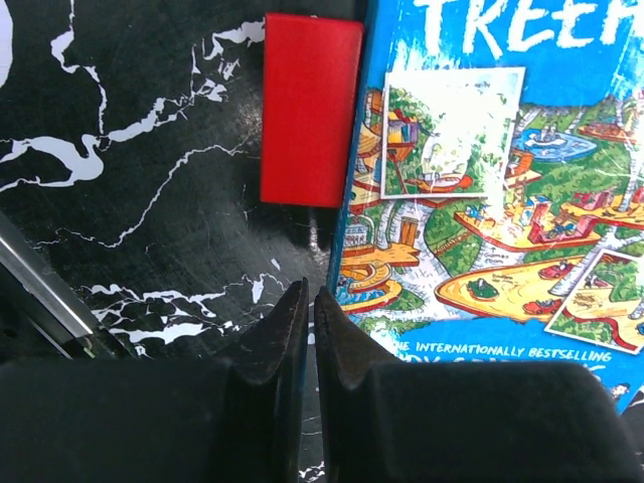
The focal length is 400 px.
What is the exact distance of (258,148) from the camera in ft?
0.469

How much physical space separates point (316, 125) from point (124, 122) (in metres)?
0.070

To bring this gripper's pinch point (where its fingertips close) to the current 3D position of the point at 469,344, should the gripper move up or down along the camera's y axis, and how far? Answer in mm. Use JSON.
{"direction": "down", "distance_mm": 21}

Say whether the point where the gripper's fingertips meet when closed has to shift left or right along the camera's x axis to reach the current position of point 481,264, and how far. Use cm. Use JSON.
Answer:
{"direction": "right", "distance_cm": 6.0}

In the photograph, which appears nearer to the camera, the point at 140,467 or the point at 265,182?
the point at 140,467

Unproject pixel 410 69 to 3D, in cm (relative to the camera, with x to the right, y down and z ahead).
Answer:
(2.7, -4.9, 11.0)

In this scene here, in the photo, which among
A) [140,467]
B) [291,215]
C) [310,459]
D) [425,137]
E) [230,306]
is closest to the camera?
[140,467]

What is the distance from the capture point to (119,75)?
0.430 ft

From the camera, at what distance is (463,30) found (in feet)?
0.347

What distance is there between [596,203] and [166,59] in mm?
147

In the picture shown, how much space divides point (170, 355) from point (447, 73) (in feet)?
0.569

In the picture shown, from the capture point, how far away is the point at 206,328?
0.187 meters

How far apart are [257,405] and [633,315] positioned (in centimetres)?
15.8

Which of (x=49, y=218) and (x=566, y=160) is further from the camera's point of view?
(x=49, y=218)

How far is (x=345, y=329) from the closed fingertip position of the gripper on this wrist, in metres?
0.053

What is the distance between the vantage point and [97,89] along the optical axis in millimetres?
133

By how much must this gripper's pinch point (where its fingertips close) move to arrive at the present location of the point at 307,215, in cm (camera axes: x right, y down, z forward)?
(-0.1, -3.0, 0.7)

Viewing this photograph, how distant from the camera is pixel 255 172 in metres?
0.148

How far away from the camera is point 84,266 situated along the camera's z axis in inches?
6.68

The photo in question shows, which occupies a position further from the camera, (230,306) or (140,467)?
(230,306)

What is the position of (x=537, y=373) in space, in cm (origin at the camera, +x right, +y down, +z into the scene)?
(1.9, 1.1, 3.3)

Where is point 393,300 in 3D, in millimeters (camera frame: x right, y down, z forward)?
(29, 21, 147)

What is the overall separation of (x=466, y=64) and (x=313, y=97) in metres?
0.044

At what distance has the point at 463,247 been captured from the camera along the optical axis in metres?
0.135

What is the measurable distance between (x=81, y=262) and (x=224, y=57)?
0.107m

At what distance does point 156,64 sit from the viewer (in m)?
0.129

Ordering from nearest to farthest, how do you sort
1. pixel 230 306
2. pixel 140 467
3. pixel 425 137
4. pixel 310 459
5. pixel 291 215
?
pixel 140 467, pixel 425 137, pixel 291 215, pixel 230 306, pixel 310 459
